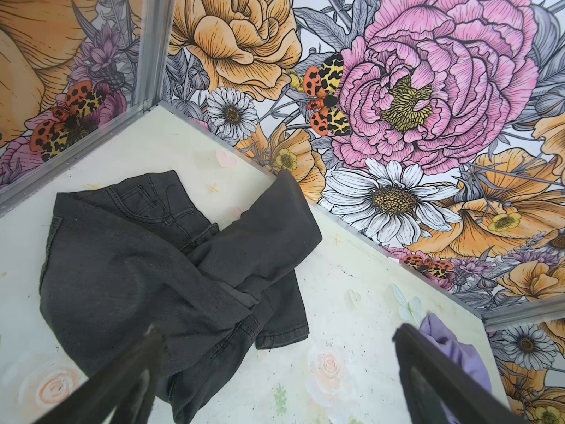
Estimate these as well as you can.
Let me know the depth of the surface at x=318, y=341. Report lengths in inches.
17.7 in or so.
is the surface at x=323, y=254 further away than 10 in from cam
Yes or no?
Yes
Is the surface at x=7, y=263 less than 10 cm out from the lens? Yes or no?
No
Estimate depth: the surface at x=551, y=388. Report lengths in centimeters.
Around 64.5 cm.
